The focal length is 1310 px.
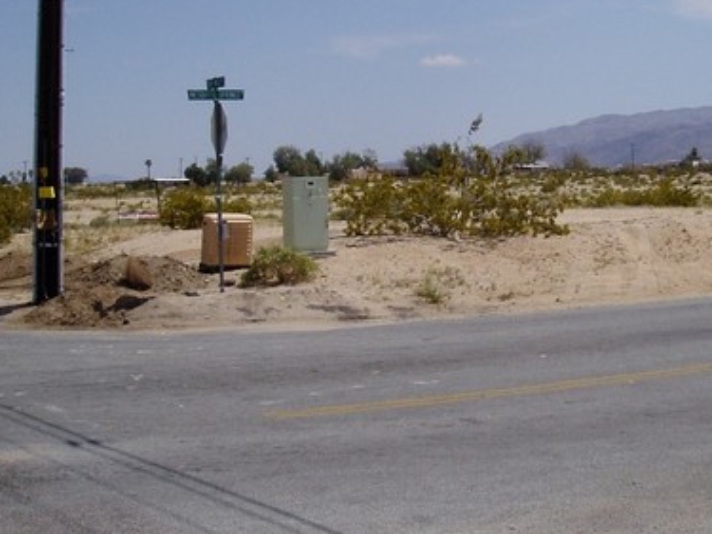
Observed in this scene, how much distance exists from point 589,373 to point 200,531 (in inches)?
272

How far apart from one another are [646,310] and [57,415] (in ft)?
35.9

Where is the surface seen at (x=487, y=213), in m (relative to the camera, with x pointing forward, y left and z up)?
(28.60, -2.87, 1.16)

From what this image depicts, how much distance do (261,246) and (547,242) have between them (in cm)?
594

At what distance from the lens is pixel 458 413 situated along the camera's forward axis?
11.7 m

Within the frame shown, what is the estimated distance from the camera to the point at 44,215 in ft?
70.2

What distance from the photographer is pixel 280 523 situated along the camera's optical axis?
8.08m

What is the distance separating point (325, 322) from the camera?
66.1 ft

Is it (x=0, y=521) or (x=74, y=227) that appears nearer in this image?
(x=0, y=521)

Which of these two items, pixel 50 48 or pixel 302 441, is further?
pixel 50 48

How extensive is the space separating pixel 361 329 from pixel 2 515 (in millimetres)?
10495

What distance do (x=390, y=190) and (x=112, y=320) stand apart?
33.0 feet

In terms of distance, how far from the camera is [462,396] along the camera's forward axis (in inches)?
495

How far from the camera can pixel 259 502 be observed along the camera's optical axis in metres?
8.59

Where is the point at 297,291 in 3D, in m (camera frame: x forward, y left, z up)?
(21.57, 0.94, -0.40)

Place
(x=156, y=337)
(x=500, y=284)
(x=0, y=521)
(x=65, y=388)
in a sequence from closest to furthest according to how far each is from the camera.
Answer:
(x=0, y=521) < (x=65, y=388) < (x=156, y=337) < (x=500, y=284)

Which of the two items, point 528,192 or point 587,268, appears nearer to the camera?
point 587,268

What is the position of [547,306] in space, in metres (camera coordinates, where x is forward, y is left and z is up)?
(21.84, -3.21, -0.67)

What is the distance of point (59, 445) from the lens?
10472mm

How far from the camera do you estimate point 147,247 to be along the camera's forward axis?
30045 millimetres

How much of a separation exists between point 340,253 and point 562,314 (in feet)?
21.0

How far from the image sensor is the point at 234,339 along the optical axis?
17704 mm

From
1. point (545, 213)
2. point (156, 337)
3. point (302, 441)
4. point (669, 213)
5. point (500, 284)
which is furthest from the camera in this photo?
point (669, 213)
